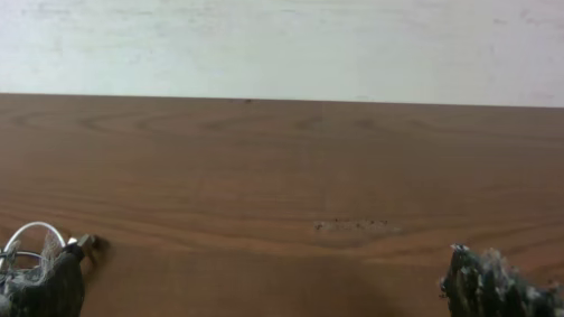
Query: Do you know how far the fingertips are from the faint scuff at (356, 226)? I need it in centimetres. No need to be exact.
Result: 28
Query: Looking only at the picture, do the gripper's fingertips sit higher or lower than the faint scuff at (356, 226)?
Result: lower
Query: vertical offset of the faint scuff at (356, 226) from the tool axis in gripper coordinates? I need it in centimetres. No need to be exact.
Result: 13 down
